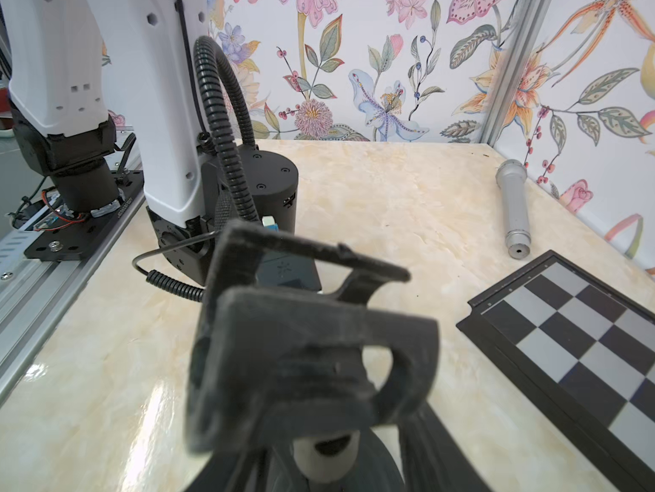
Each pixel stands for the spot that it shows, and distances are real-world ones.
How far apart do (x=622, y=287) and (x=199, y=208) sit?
19.61 inches

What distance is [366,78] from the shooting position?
0.625 meters

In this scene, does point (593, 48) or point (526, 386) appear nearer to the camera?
point (526, 386)

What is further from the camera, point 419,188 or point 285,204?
point 419,188

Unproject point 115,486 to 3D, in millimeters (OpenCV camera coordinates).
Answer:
(-148, 156, 208)

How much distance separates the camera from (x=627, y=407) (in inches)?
8.43

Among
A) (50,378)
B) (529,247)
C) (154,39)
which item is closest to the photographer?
(154,39)

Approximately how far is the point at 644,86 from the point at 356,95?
18.83 inches

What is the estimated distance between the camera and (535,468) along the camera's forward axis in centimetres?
22.0

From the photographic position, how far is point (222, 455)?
67 mm

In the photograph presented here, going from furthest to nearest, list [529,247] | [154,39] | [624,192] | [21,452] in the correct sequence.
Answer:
[624,192] > [529,247] > [21,452] > [154,39]

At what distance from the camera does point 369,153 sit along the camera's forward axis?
0.611 meters

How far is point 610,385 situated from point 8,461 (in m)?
0.459

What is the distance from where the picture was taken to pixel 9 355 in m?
0.273

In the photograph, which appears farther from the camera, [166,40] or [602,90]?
[602,90]

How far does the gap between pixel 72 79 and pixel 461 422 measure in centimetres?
45.8

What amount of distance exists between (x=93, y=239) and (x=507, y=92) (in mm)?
822

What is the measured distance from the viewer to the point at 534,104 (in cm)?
57.8

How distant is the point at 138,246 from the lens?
37.9cm

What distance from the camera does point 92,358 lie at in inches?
10.70

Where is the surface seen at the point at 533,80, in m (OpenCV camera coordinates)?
(0.432, -0.324, 0.578)

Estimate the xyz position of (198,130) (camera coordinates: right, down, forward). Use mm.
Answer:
(-95, -79, 211)

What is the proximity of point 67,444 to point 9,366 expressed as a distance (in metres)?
0.103
